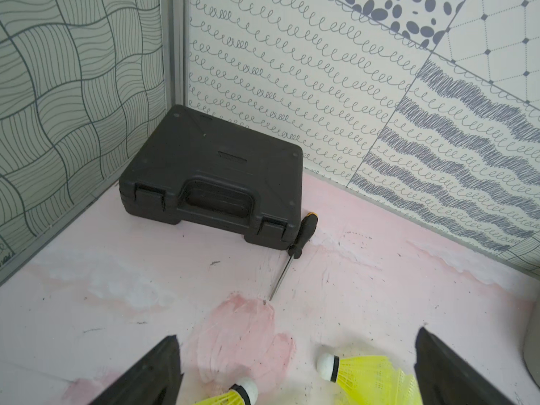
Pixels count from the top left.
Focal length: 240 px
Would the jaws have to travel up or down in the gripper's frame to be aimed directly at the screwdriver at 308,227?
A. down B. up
A

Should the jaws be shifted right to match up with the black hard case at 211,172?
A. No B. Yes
A

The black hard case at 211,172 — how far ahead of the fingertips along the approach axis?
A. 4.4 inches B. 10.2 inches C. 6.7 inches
B

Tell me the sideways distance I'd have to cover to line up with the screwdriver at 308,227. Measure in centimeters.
right 1.5 centimeters

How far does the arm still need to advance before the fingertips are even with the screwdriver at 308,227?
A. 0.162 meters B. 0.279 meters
B

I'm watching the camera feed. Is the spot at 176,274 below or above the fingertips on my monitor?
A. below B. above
B

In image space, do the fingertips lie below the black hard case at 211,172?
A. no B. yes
B

